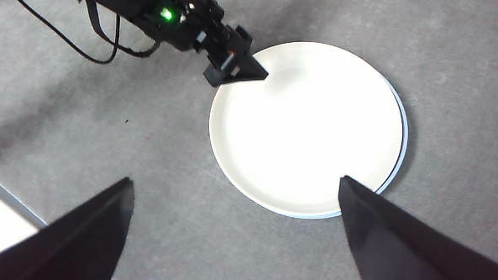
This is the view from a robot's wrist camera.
For the fingertips to be even with the blue plate at pixel (x=403, y=142), the arm must advance 24.6 centimeters.
The axial distance from the jaws to the white plate at pixel (x=308, y=129) is 28.7 centimeters.
The horizontal offset in the image from the tool tip to the white plate at pixel (x=308, y=129) is 8.3 centimeters right.
